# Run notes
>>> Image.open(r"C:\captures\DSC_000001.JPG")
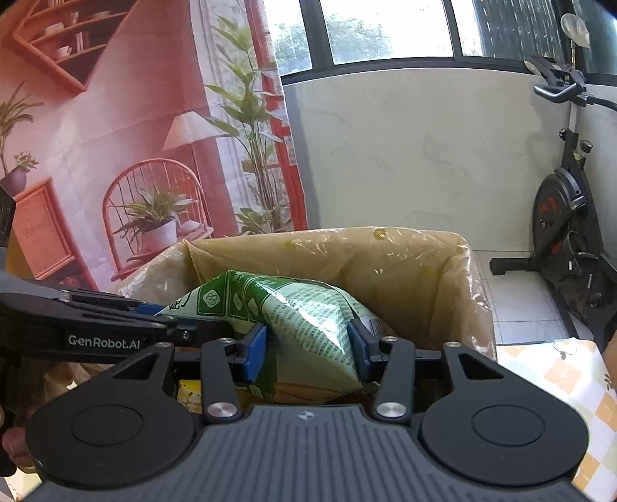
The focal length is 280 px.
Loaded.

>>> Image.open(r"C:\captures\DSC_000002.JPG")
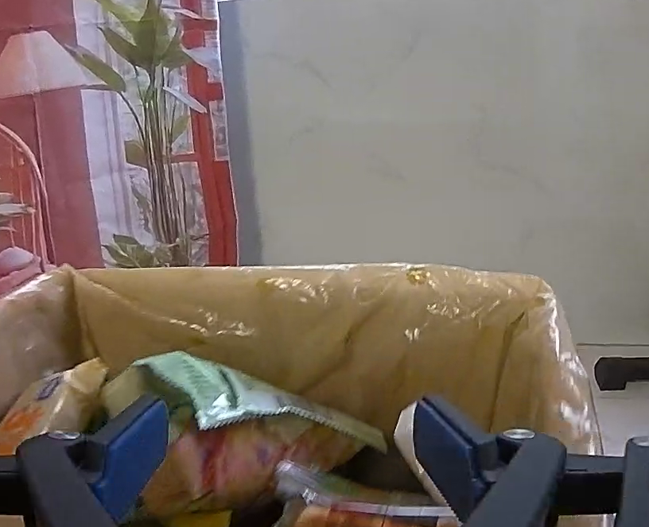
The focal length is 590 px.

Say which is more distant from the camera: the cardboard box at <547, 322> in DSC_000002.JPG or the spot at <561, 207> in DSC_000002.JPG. spot at <561, 207> in DSC_000002.JPG
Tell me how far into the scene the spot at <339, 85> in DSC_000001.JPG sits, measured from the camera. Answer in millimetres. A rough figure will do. 1238
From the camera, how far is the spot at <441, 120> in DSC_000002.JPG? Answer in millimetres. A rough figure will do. 1477
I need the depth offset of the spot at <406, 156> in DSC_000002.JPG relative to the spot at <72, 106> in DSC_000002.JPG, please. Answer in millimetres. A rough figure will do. 449
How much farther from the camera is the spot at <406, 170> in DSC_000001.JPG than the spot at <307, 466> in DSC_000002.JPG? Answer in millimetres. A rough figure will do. 1079
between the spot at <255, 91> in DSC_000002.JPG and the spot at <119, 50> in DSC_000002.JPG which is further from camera spot at <255, 91> in DSC_000002.JPG
